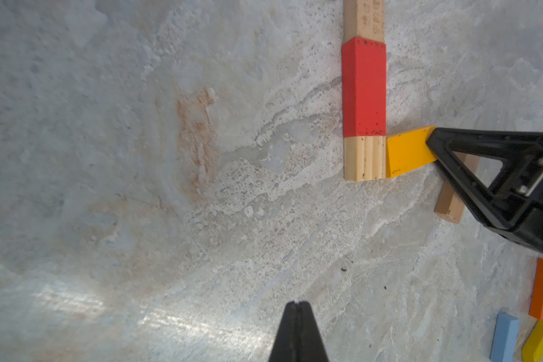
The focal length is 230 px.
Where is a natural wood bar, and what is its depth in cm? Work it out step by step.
Pixel: (364, 0)
Endpoints: (343, 6), (384, 6)
Size in pixels = 384 − 343 = 41 px
True size ≈ 2.8 cm
Distance = focal length × true size / size in pixels = 230 × 2.8 / 41 = 15.7 cm
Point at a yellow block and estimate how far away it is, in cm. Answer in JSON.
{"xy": [406, 152], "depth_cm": 18.3}
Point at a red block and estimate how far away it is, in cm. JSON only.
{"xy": [364, 87], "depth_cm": 15.7}
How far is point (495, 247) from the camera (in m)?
0.303
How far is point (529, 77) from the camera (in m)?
0.312
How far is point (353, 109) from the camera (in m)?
0.157
